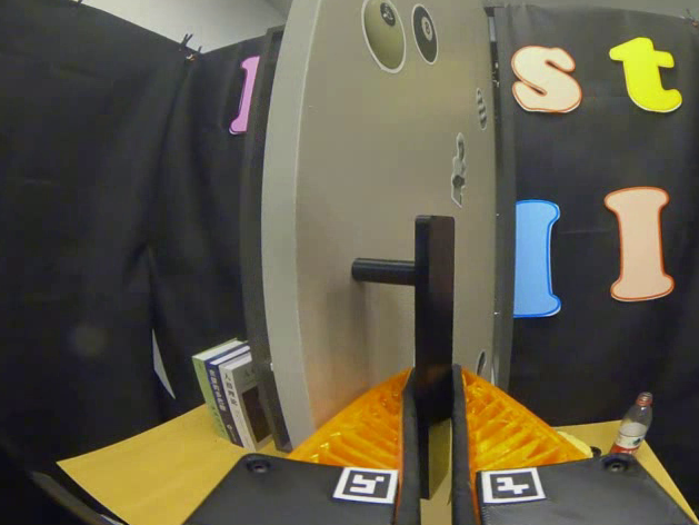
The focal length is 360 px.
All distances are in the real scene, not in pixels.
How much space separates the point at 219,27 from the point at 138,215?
1.331 meters

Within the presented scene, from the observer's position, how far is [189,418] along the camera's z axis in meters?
0.793

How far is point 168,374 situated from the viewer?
1048 mm

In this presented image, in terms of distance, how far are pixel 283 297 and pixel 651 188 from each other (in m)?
0.768

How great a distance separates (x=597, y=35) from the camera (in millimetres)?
531

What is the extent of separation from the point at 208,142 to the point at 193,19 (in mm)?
1061

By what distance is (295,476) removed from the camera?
77 mm

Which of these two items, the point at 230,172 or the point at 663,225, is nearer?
the point at 663,225

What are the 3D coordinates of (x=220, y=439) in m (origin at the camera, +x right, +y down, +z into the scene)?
(-0.327, 0.466, 0.714)

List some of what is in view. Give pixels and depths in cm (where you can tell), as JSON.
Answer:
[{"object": "grey shoe cabinet door", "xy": [378, 201]}, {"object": "black vertical bar handle", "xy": [433, 290]}, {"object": "wooden table", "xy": [167, 479]}, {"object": "red cap", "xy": [646, 399], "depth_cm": 43.0}]

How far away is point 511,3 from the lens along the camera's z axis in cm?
60.3

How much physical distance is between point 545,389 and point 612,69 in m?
0.844

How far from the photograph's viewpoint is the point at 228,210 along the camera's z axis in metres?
1.006

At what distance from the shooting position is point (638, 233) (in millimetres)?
558

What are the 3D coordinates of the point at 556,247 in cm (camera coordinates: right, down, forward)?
(40.3, -2.8, 63.4)

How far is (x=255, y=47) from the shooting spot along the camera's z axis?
39.69 inches
